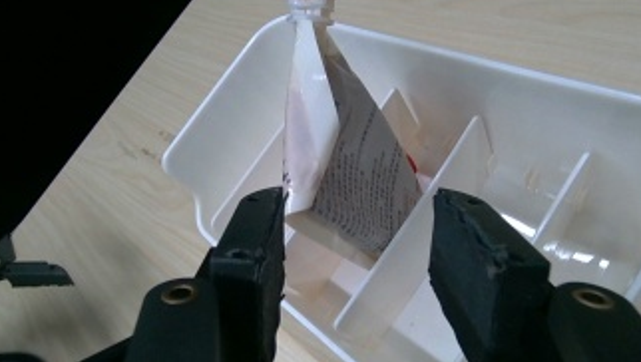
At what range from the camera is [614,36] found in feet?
0.87

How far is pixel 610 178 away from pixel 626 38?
123 mm

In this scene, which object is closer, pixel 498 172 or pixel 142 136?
pixel 498 172

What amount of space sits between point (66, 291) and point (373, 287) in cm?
32.1

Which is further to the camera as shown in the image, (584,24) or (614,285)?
(584,24)

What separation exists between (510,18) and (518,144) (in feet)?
0.43

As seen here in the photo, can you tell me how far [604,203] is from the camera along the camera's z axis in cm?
20.6

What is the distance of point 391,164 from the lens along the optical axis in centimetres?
21.5

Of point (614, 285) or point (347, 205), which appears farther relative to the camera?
point (614, 285)

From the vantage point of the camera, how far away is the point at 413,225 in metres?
0.21

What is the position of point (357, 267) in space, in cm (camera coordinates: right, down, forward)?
(2.3, 5.4, 26.8)

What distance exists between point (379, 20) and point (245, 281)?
33.9 centimetres

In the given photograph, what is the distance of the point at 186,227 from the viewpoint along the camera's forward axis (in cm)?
35.6

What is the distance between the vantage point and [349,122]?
0.612ft

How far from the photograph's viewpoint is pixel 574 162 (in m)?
0.20

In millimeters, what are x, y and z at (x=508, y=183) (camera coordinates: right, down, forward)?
(108, 2, 249)

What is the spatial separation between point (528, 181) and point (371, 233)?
10.7 centimetres

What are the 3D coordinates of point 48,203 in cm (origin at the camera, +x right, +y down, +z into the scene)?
(-29.7, 2.5, 46.6)

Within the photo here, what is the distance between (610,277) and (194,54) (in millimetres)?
421

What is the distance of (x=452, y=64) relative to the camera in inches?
7.97

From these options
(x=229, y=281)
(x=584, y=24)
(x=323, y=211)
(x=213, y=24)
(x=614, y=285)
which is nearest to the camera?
(x=229, y=281)

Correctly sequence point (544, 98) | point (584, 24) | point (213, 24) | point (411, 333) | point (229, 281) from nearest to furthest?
point (229, 281)
point (544, 98)
point (411, 333)
point (584, 24)
point (213, 24)

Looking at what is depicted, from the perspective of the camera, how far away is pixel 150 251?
1.192 ft
